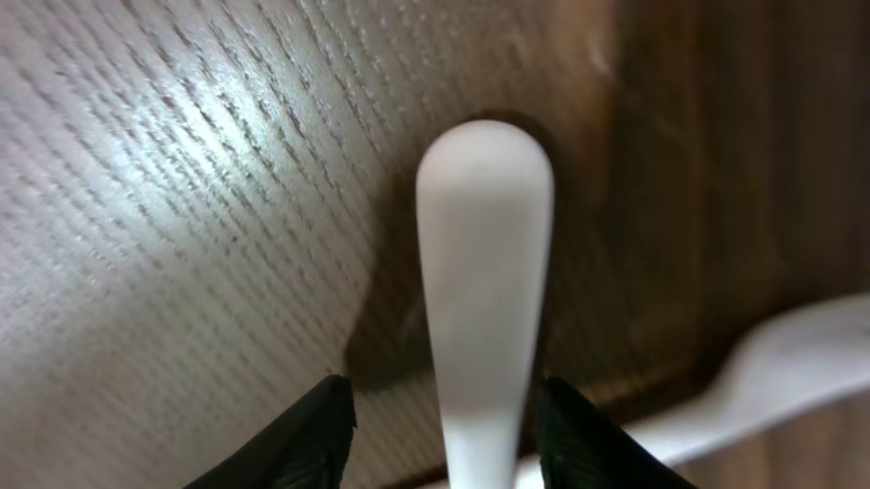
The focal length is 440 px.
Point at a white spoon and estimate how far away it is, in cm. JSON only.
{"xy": [484, 177], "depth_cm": 7.2}
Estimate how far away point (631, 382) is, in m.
0.101
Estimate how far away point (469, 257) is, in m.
0.079
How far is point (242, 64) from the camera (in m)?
0.067
